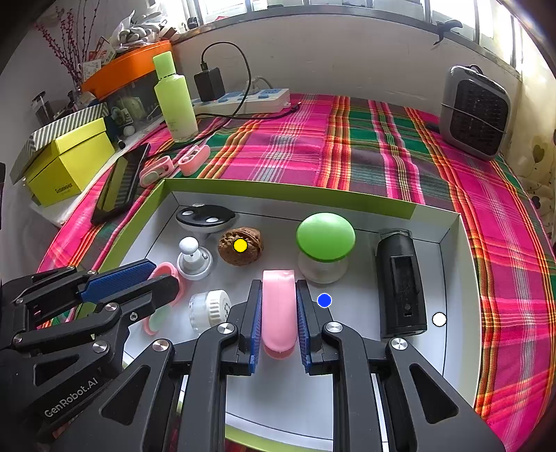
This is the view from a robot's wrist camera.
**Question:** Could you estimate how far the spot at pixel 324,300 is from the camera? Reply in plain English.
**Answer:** Close to 123 millimetres.

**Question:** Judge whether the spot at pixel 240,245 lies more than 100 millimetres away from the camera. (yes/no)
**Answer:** Yes.

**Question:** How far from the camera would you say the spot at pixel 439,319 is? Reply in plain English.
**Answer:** Depth: 99 millimetres.

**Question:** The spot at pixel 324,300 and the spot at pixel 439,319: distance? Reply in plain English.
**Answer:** 81 millimetres

